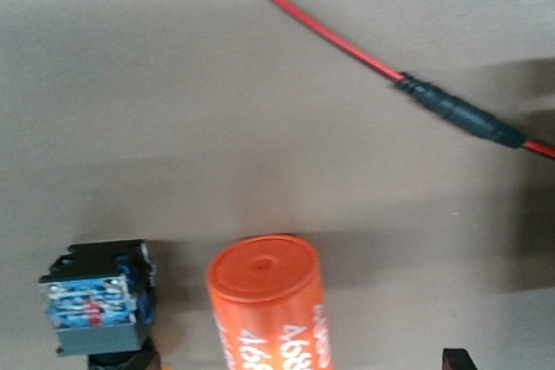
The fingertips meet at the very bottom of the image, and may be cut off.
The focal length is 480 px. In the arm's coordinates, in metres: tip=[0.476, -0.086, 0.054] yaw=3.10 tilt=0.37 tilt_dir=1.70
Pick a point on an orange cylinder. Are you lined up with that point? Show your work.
Orange cylinder: at (264, 281)
Going straight down, the gripper lands at: (303, 311)
Error right in the picture ≈ -0.014 m
Error up in the picture ≈ 0.010 m
Picture right, in the arm's axes = (cos(yaw), sin(yaw)) = (cos(3.10), sin(3.10)) = (-0.999, 0.042)
Picture up, in the arm's axes = (-sin(yaw), cos(yaw)) = (-0.042, -0.999)
Move = error right * picture right + error up * picture up = -0.014 * (-0.999, 0.042) + 0.010 * (-0.042, -0.999) = (0.014, -0.011) m
Target = tip + move = (0.476, -0.086) + (0.014, -0.011) = (0.490, -0.097) m
Length of the move = sqrt(0.014^2 + (-0.011)^2) = 0.018 m
Lined up (within 0.02 m)? 0.018 < 0.02, so yes
